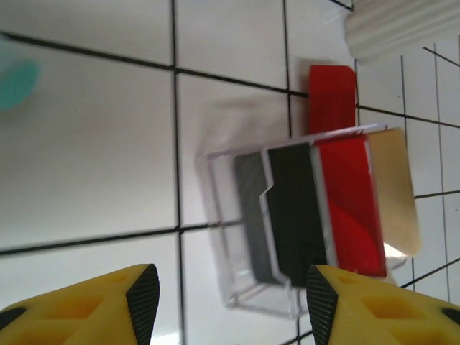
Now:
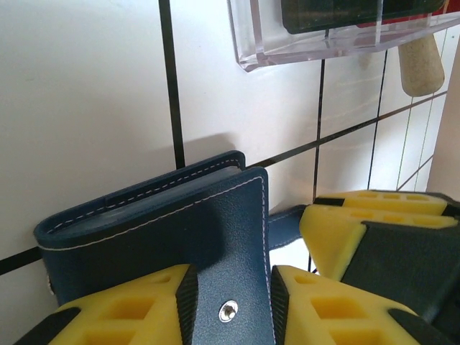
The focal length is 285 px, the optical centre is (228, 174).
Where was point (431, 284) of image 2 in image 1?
out of view
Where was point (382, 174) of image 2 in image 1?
out of view
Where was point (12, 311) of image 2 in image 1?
out of view
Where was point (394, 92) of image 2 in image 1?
hidden
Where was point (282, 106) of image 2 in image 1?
[261, 320]
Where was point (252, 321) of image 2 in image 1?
out of view
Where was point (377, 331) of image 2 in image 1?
on the gripper
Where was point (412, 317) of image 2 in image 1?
on the gripper
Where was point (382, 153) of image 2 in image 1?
hidden
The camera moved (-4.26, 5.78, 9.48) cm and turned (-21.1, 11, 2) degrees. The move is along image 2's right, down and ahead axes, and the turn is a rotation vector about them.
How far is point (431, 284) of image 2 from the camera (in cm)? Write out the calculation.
Same point in image 1: out of view, so can't triangulate
Depth ≈ 10.4 cm
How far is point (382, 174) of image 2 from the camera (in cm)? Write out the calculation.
Same point in image 1: out of view, so can't triangulate
Depth ≈ 28.1 cm
